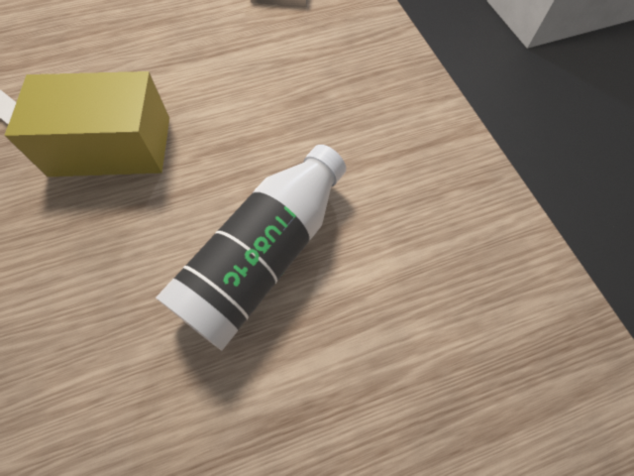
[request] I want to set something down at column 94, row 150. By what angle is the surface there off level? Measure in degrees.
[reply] 90
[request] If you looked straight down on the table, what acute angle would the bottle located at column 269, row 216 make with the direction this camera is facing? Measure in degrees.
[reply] 34
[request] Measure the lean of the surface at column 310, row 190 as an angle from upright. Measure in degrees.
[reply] 53
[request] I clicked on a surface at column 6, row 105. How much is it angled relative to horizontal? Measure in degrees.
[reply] 0
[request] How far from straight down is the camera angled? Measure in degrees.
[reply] 26
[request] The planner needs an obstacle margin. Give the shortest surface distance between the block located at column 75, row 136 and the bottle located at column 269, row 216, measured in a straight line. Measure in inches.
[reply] 3.4
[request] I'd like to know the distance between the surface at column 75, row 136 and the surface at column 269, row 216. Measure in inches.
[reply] 6.1
